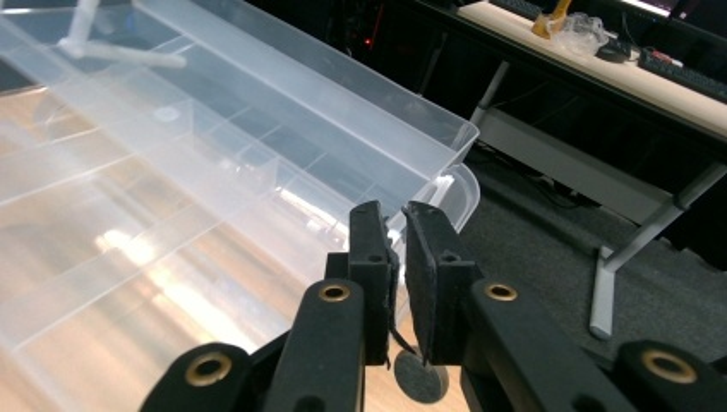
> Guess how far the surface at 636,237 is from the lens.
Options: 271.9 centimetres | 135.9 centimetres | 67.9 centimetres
135.9 centimetres
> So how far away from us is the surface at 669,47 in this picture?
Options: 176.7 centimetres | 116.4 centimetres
116.4 centimetres
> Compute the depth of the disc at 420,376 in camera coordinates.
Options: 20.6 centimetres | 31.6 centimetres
31.6 centimetres
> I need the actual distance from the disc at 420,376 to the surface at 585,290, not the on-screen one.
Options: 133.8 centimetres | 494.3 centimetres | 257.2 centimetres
133.8 centimetres
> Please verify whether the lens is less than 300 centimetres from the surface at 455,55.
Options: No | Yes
Yes
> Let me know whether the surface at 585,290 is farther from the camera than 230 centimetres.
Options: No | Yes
No
